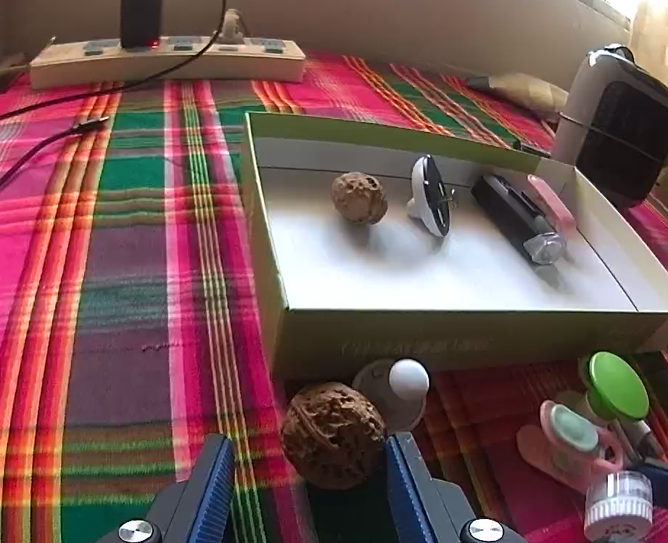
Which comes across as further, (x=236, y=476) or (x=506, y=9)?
(x=506, y=9)

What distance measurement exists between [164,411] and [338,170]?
175 mm

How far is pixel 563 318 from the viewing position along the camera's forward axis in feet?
0.515

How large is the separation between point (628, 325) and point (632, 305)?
0.269 ft

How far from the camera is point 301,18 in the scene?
1.631ft

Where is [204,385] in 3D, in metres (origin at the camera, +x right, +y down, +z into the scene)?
(-0.043, 0.038, 0.141)

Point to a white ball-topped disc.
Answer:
(397, 390)

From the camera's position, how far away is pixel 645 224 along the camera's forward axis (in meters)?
0.367

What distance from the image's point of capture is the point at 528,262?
24.1cm

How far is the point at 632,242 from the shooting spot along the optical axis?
0.245 metres

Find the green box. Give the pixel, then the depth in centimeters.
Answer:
[452,339], 14.9 centimeters

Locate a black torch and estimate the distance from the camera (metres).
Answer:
[517, 219], 0.243 metres

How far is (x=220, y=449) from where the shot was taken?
0.343 ft

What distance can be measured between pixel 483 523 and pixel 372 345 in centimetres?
7.5

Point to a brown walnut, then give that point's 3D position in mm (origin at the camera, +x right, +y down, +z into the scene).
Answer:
[332,437], at (0, 43, 111)

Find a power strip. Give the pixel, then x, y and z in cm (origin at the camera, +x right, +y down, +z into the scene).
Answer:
[166, 59], at (-14.0, -18.8, 33.8)

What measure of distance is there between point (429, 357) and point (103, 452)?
114 mm

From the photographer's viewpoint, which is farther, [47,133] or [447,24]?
[447,24]

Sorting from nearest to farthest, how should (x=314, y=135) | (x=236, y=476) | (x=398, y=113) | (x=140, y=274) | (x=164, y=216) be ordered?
(x=236, y=476), (x=140, y=274), (x=164, y=216), (x=314, y=135), (x=398, y=113)

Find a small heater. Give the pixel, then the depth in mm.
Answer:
[622,128], 310 mm

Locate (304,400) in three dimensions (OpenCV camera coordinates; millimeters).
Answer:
(-8, 35, 119)

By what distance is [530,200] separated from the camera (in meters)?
0.253

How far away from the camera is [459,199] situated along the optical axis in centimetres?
27.2
